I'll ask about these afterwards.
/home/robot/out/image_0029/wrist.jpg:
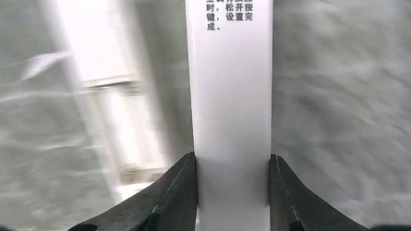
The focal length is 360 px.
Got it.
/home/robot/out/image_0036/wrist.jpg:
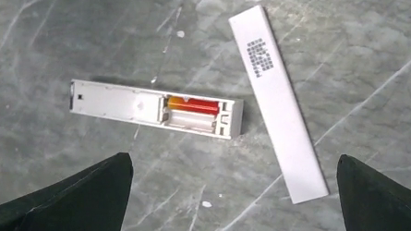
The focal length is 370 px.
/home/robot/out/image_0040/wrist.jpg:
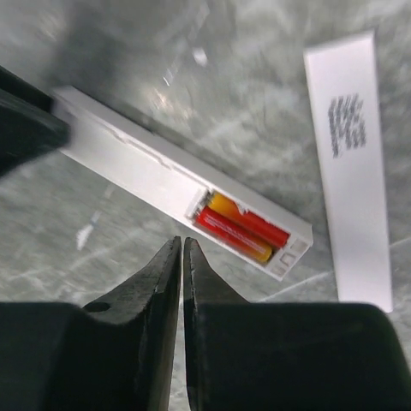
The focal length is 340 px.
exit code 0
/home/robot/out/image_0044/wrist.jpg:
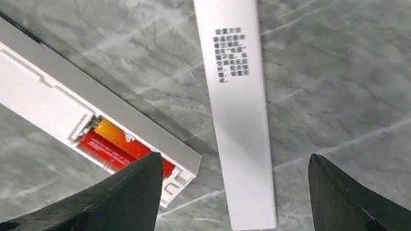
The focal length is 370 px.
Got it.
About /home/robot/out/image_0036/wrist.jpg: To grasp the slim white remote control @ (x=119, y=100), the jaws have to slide left.
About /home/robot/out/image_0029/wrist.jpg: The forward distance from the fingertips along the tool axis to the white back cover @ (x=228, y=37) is 1.9 centimeters.
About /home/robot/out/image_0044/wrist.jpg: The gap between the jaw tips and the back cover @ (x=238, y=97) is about 4.8 centimeters.
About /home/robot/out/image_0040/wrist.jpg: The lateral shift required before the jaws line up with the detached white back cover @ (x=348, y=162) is 8.2 centimeters right.
